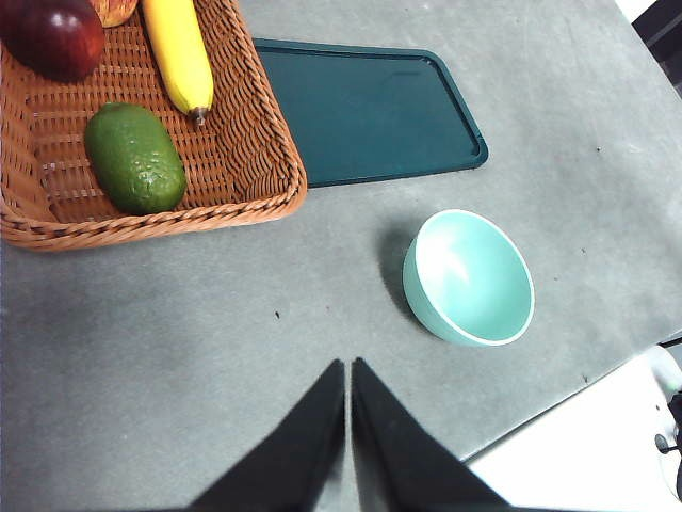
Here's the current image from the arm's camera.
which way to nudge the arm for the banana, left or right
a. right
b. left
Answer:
b
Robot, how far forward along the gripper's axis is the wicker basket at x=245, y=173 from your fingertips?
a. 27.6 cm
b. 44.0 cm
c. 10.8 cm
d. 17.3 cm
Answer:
a
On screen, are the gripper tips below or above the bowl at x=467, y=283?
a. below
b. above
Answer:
a
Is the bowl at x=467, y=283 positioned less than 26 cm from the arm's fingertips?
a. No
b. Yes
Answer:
a
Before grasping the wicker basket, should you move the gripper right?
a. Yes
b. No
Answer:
b
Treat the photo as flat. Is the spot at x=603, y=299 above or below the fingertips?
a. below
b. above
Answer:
b
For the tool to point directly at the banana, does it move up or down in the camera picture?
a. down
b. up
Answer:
b
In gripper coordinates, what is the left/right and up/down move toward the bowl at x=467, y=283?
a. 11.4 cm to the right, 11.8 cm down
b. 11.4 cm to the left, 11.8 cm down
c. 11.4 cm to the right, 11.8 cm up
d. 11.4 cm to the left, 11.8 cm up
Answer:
a
